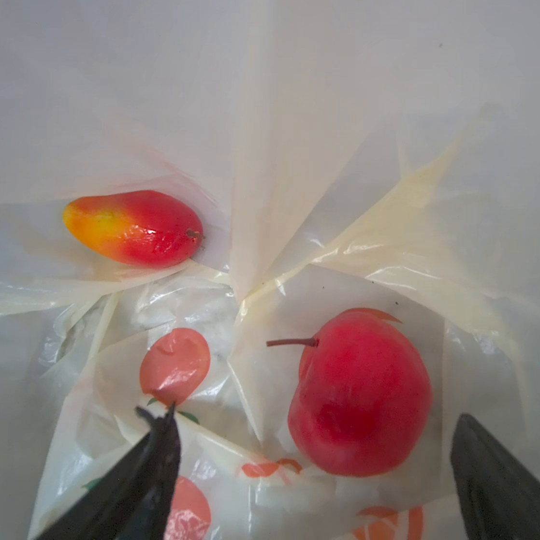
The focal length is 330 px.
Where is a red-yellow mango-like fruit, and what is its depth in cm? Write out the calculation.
Location: (134, 229)
Edges: (129, 192), (137, 266)
Span in the image = √((137 − 129)² + (266 − 192)²) = 74 px
True span ≈ 4.1 cm
Depth = focal length × true span ÷ span in the image = 330 × 4.1 ÷ 74 = 18.3 cm
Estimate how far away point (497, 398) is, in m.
0.160
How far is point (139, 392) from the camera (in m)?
0.183
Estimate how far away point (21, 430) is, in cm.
19.1
